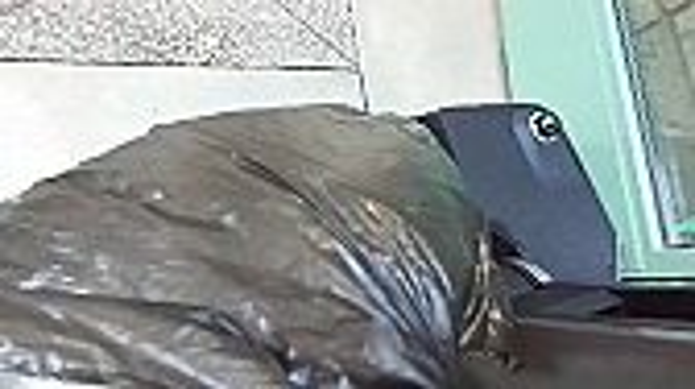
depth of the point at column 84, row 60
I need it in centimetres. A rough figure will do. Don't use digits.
Seventy-one centimetres

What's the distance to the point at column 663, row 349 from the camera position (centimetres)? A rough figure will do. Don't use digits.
Eighteen centimetres

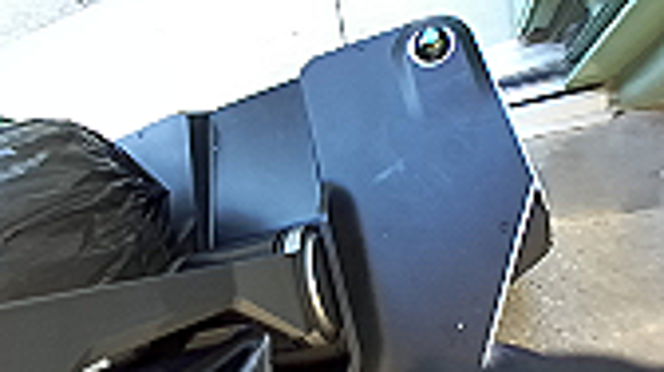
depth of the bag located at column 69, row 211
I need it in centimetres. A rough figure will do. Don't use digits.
Thirty-one centimetres

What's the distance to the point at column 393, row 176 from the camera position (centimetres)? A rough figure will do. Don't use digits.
Forty-three centimetres

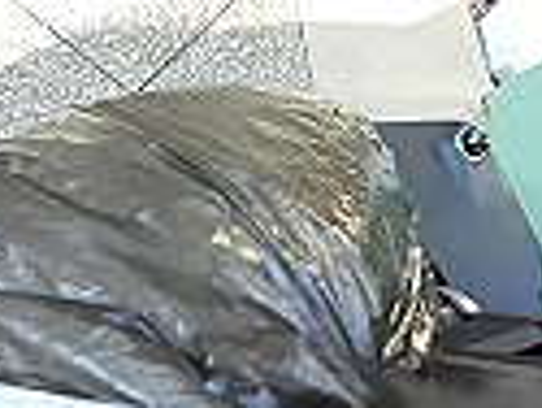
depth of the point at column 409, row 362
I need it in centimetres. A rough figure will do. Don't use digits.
Fifteen centimetres

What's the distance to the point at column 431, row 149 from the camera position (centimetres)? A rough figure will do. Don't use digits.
Sixty centimetres

